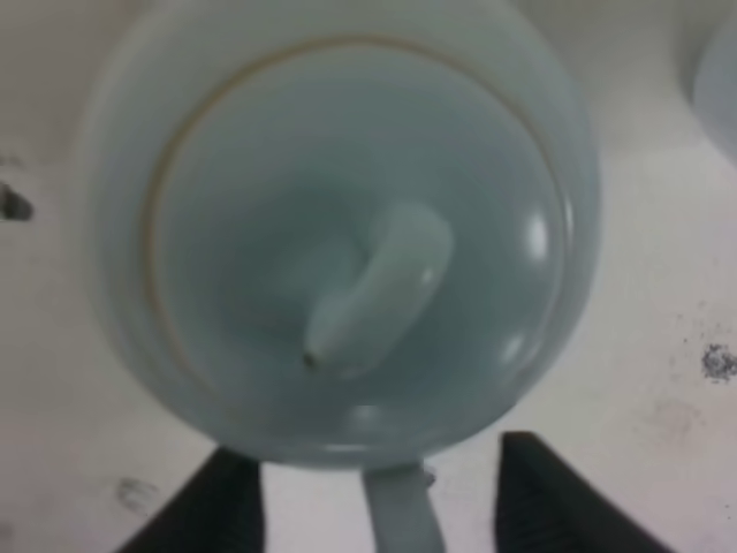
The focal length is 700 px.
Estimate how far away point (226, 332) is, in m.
0.077
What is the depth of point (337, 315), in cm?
7.4
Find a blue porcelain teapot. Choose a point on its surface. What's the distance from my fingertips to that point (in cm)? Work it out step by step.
Where the fingertips would meet: at (394, 451), depth ≈ 12.4 cm
Blue porcelain teapot: at (347, 230), depth ≈ 7.2 cm
Forward = object depth - fingertip depth = 7.2 - 12.4 = -5.2 cm
Right of the fingertips ≈ -0.6 cm
Down from the fingertips ≈ -3.5 cm
Straight-line distance = √(forward² + right² + down²) = √((-5.2)² + (-0.6)² + (-3.5)²) = 6.3 cm
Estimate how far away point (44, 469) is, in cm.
16.1
